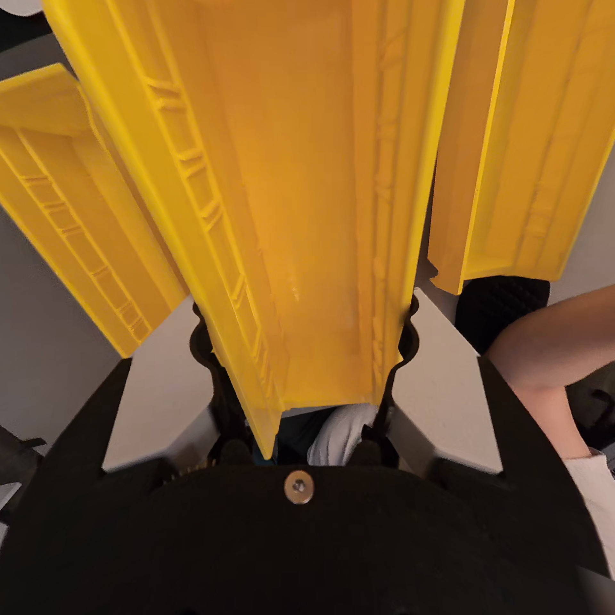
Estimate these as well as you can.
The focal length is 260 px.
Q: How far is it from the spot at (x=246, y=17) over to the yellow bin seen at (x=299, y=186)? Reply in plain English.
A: The Euclidean distance from the spot at (x=246, y=17) to the yellow bin seen at (x=299, y=186) measures 8.5 cm.
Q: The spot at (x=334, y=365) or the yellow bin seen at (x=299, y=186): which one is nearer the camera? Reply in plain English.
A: Of the spot at (x=334, y=365) and the yellow bin seen at (x=299, y=186), the shallower in depth is the yellow bin seen at (x=299, y=186).
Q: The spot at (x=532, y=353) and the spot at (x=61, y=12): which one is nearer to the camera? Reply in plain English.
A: Of the spot at (x=532, y=353) and the spot at (x=61, y=12), the shallower in depth is the spot at (x=61, y=12).
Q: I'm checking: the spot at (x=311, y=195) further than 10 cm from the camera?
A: yes
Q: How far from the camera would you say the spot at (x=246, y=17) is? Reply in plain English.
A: Seen from the camera, the spot at (x=246, y=17) lies at a depth of 13.4 cm.
